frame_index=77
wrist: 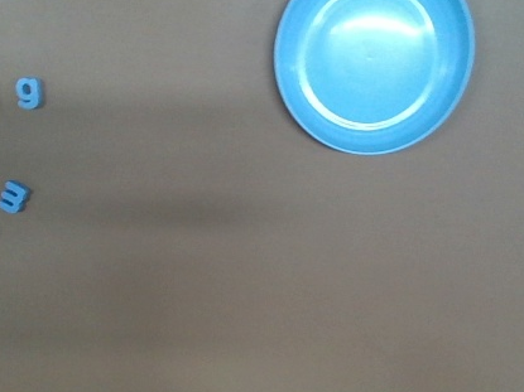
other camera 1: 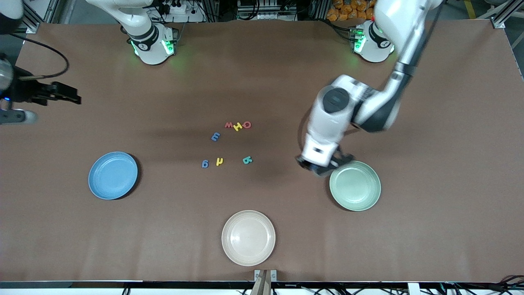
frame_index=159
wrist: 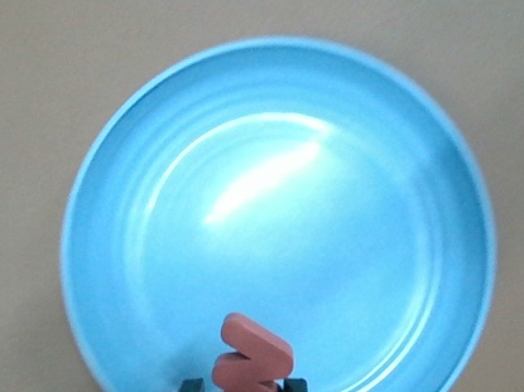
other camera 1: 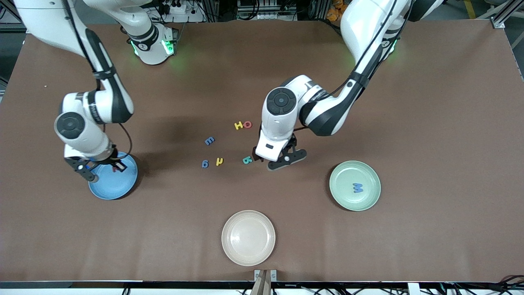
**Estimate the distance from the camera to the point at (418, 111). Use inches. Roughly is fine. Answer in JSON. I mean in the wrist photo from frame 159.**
{"answer_in": 9}

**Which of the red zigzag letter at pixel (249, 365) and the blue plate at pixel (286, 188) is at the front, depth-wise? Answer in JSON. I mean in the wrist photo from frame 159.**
{"answer": "red zigzag letter"}

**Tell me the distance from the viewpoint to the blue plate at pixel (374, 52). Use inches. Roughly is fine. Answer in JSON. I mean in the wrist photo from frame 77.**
{"answer_in": 20}

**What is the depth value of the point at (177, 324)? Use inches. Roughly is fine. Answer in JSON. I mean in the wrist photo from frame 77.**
{"answer_in": 24}

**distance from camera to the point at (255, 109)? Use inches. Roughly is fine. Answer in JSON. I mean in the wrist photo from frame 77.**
{"answer_in": 21}

